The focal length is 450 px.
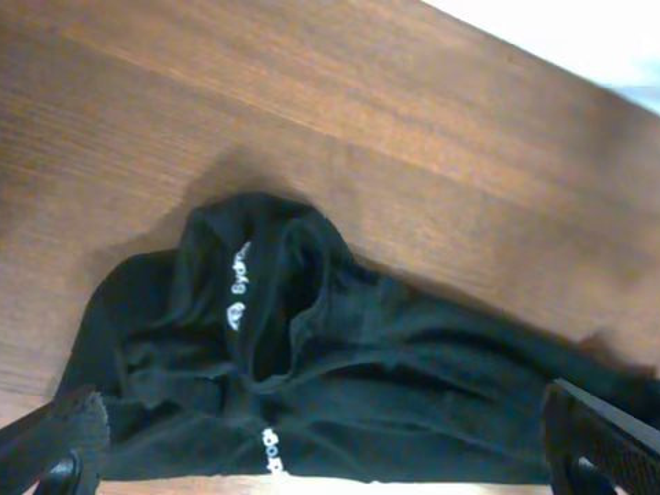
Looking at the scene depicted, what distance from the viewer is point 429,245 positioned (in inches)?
16.63

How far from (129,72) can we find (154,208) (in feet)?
0.356

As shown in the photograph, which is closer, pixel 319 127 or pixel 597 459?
pixel 597 459

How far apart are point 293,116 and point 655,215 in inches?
16.44

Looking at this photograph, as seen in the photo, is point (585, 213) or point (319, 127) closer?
point (319, 127)

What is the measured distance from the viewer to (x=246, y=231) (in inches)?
13.49

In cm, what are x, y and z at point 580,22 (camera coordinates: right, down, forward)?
(21.9, -19.7, 38.8)

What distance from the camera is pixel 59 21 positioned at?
335 millimetres

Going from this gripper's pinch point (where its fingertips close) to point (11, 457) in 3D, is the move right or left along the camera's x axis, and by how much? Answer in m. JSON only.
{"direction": "left", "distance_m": 0.047}

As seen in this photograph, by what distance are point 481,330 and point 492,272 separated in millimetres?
59

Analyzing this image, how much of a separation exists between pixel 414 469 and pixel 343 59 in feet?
1.221

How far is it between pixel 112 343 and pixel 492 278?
342 millimetres

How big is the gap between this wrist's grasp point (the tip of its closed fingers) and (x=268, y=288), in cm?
23.2

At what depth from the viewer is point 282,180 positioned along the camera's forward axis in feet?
1.259

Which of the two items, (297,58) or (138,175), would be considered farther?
(297,58)

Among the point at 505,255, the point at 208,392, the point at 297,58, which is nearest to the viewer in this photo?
the point at 208,392

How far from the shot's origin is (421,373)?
408mm

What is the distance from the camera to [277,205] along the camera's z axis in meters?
0.363

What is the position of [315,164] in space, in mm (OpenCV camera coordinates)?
(-13, -73, 391)

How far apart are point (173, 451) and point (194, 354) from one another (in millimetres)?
86

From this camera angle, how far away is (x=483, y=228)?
0.437 metres

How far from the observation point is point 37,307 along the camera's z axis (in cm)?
33.6

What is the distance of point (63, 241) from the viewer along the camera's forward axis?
13.36 inches

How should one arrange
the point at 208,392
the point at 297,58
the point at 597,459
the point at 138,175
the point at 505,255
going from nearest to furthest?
1. the point at 597,459
2. the point at 208,392
3. the point at 138,175
4. the point at 297,58
5. the point at 505,255

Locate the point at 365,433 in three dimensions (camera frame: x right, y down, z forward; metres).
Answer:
(0.030, 0.161, 0.384)

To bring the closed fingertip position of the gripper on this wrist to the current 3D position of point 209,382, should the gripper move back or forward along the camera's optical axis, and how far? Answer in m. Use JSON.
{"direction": "forward", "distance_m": 0.227}

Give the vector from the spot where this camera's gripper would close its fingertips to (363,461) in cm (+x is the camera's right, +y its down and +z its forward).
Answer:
(3.1, 15.1, 28.9)
